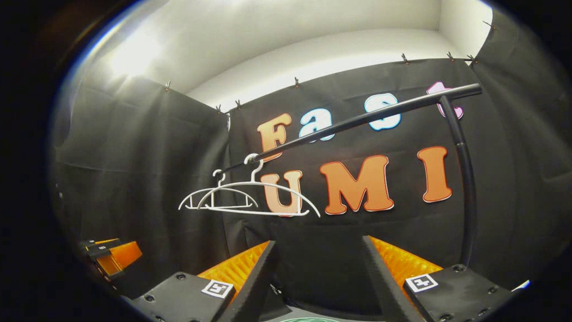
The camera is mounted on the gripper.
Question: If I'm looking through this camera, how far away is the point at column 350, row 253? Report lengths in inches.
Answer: 31.5 in

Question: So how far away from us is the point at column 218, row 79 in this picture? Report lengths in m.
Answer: 2.307 m

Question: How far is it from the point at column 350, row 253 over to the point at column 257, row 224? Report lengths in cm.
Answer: 65.4 cm

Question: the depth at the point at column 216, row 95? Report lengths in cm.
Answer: 225.1 cm

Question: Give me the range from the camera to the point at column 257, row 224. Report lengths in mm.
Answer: 1158 mm

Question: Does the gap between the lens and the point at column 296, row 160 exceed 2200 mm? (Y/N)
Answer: N

